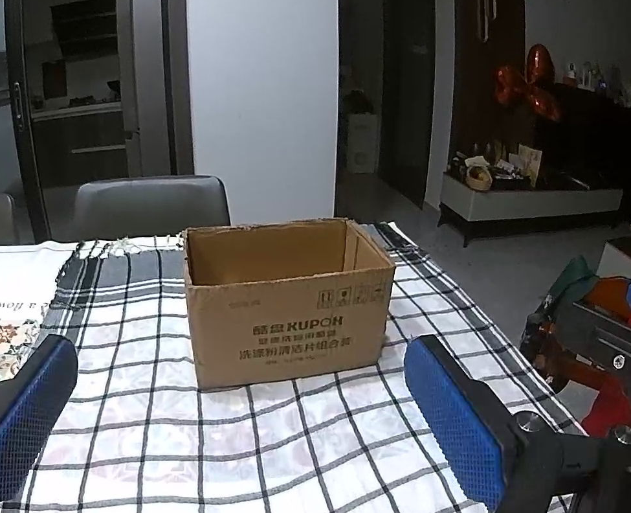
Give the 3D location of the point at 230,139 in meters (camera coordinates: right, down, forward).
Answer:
(-0.329, -0.463, 1.504)

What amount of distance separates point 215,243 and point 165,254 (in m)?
0.289

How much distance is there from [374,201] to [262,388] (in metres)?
2.864

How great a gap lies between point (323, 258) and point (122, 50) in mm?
1492

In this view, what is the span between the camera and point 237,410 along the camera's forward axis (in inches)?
17.11

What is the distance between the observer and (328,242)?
1.883 ft

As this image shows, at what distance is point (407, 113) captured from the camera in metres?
3.178

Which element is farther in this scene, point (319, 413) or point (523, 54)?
point (523, 54)

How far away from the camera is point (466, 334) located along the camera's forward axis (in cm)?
58.1

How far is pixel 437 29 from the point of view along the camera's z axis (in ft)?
8.042

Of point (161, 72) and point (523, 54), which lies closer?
point (161, 72)

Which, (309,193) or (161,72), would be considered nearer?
(161,72)

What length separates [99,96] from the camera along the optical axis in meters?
3.099

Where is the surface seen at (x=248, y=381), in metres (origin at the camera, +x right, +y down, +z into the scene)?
(-0.077, 0.154, 0.467)

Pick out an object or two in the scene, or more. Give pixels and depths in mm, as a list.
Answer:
- black-and-white checked cloth [246, 484]: 348 mm
- open brown cardboard box [288, 303]: 424 mm

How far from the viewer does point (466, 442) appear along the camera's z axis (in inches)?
3.36

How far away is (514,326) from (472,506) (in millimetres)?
1681

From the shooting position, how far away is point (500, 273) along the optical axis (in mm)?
2238
